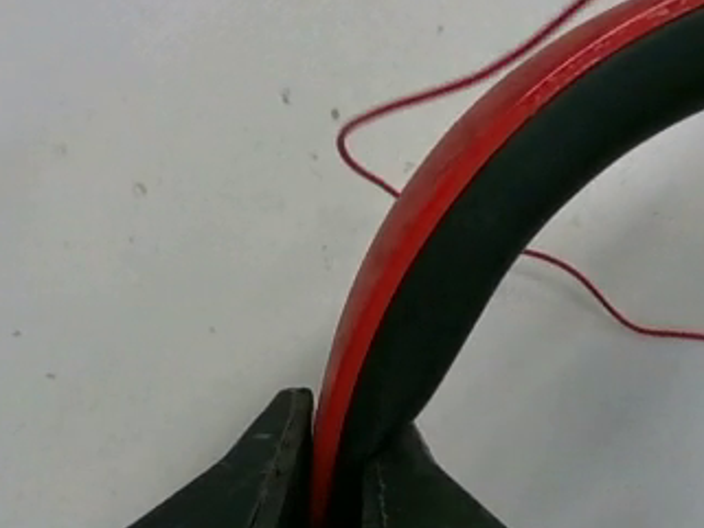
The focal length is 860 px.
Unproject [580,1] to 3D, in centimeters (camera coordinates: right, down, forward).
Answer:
(11.7, -13.5, 44.4)

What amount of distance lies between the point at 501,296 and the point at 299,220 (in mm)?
110

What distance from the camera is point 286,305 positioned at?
43.8 centimetres

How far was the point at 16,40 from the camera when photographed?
453 millimetres

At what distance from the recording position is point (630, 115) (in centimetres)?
11.3

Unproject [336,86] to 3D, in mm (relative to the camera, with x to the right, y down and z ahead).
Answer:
(-8, -91, 446)

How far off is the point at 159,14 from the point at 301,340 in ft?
0.605

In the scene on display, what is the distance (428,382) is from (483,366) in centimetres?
32.3

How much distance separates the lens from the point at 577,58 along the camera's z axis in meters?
0.111

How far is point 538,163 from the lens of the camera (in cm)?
11.1

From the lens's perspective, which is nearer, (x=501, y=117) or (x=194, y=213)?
(x=501, y=117)

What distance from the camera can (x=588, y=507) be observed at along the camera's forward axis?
0.426 meters

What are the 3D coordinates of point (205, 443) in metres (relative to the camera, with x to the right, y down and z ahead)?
(-0.075, 0.091, 0.433)

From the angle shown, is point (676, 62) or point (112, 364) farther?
point (112, 364)

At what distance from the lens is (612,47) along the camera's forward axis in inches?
4.34

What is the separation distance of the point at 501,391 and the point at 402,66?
6.83 inches

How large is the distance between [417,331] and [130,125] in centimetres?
36.5

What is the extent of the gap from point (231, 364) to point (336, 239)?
0.083 meters

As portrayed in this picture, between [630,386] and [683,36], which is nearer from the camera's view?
[683,36]

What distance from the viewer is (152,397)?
0.436 metres

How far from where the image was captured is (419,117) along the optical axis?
44.3 cm
